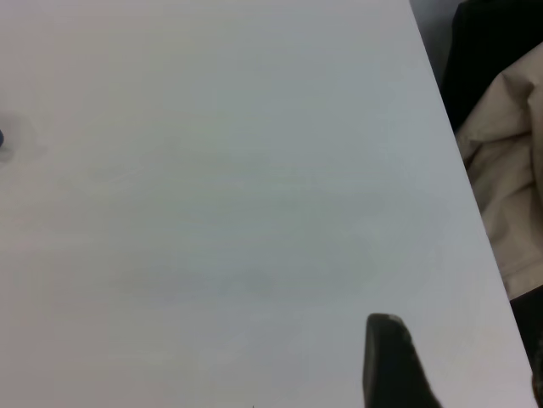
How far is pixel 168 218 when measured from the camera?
45.4 centimetres

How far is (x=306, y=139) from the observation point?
50.4cm

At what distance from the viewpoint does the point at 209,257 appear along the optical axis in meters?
0.438

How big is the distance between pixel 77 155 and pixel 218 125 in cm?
13.4

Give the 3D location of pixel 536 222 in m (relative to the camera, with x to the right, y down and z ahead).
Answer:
(0.355, 0.018, 0.685)

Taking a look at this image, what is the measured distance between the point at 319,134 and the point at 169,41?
194 mm

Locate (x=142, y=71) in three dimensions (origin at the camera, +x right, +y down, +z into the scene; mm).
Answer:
(-127, -140, 531)

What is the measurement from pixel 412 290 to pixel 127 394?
24.0cm

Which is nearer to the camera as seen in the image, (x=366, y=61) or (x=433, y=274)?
(x=433, y=274)

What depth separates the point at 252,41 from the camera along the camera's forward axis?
0.563 metres

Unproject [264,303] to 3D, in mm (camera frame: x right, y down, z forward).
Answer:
(-2, 78, 421)

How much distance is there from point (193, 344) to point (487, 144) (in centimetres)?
51.8

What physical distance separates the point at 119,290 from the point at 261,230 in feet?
0.422

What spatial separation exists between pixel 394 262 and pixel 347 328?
2.90 inches

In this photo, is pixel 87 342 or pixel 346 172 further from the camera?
pixel 346 172

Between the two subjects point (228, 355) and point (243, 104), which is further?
point (243, 104)

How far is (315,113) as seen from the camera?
1.706 feet

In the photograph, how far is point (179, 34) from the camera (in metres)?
0.560

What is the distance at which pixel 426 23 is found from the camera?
773 mm

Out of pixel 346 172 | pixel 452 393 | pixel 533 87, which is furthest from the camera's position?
pixel 533 87

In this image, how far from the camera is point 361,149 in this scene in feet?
1.647

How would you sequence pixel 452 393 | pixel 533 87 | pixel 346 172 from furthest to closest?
1. pixel 533 87
2. pixel 346 172
3. pixel 452 393

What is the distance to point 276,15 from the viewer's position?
0.584m
